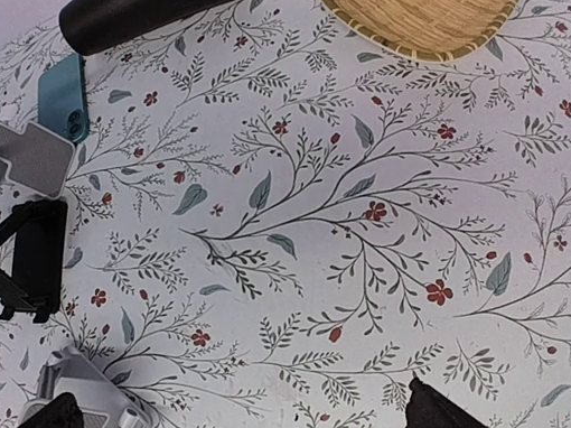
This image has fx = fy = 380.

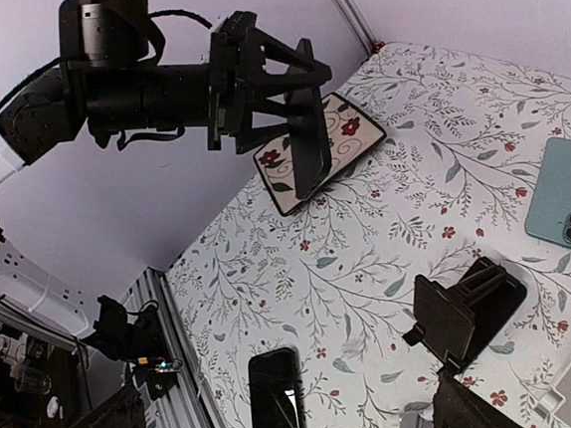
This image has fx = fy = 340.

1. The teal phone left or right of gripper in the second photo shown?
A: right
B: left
A: right
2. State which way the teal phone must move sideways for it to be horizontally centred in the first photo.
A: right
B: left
A: right
